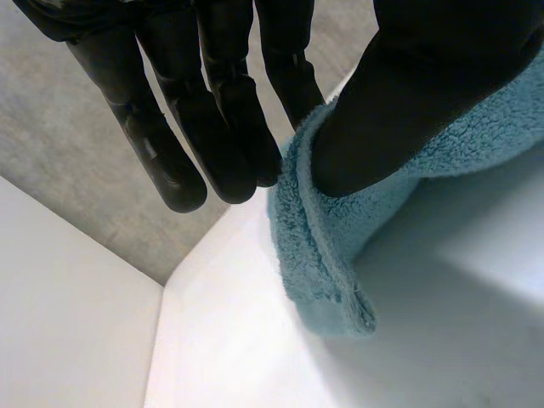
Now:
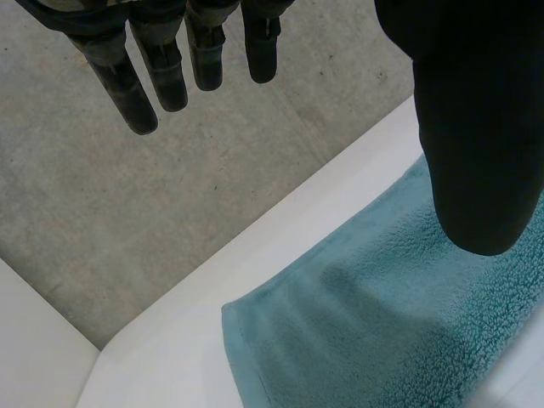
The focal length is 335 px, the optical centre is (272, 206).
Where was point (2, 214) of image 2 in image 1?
[50, 176]
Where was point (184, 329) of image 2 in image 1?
[238, 250]
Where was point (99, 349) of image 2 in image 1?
[163, 285]
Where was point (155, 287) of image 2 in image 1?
[200, 224]
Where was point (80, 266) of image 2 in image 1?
[129, 214]
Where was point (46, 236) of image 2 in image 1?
[92, 191]
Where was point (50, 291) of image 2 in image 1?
[108, 240]
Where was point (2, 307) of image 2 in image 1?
[73, 255]
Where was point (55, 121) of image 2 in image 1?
[75, 77]
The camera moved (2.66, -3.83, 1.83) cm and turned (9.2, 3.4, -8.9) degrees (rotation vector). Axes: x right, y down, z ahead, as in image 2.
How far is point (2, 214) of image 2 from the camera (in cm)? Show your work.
In image 1: (50, 176)
Lens distortion: small
Corrected for the turn = (50, 176) rotated by (-9.2, -3.4, 8.9) degrees = (26, 193)
Parallax in x = 26 - 2 = 24 px
Pixels from centre = 26 - 272 = -246 px
Depth = (focal length * move right - pixels from centre * move ahead) / parallax = (335 * 2.66 - (-246) * 1.83) / 24 = (891.1 - (-450.18)) / 24 = 1341.28 / 24 = 55.9 cm
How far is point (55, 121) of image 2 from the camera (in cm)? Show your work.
In image 1: (75, 77)
Lens distortion: small
Corrected for the turn = (75, 77) rotated by (-9.2, -3.4, 8.9) degrees = (77, 103)
Parallax in x = 77 - 55 = 22 px
Pixels from centre = 77 - 272 = -195 px
Depth = (focal length * move right - pixels from centre * move ahead) / parallax = (335 * 2.66 - (-195) * 1.83) / 22 = (891.1 - (-356.85)) / 22 = 1247.95 / 22 = 56.7 cm
